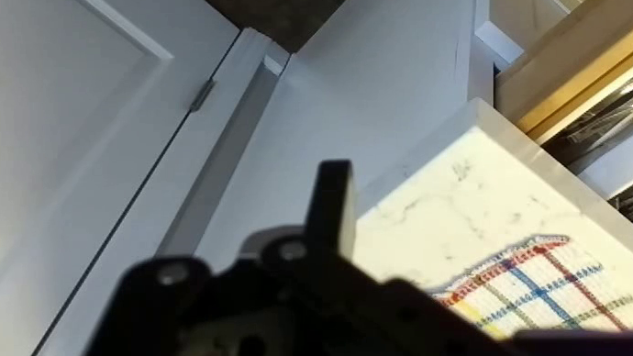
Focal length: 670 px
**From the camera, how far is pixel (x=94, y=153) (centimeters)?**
Around 109.7 centimeters

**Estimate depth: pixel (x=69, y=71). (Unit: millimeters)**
Around 1153 millimeters

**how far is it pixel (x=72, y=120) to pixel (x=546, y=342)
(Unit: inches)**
Around 43.2 inches

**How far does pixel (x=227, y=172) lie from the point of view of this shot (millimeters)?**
Around 1241 millimeters

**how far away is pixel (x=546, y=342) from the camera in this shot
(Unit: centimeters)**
Around 9.4 centimeters

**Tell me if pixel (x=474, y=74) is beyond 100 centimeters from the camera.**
No

